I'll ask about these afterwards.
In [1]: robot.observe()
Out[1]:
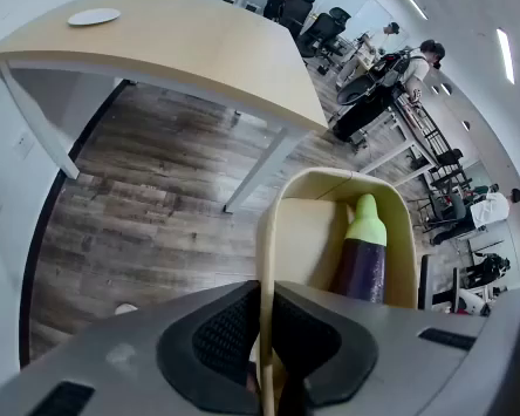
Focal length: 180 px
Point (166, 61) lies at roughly 24.6 cm from the camera.
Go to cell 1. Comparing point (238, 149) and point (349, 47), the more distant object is point (349, 47).
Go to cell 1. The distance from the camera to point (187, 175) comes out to 94.5 cm.
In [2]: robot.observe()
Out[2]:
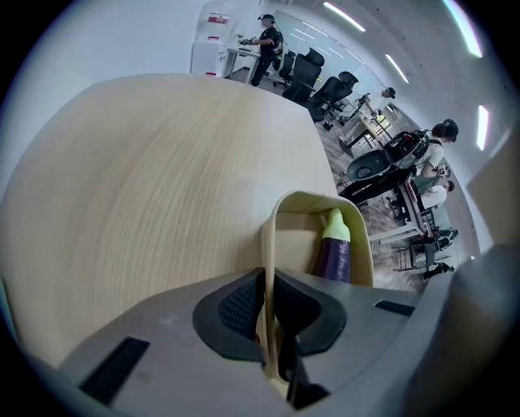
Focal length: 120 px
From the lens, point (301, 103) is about 127.5 cm away.
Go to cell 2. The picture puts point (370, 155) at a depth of 93.5 cm.
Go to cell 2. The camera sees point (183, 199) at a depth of 11.5 cm.
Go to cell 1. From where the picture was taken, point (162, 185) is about 85.7 cm away.
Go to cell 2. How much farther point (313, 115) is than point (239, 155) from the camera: 110.3 cm.
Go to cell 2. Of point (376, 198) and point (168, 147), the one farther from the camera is point (376, 198).
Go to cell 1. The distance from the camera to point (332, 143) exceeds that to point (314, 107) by 139.6 cm.
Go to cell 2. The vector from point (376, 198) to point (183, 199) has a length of 301.3 cm.
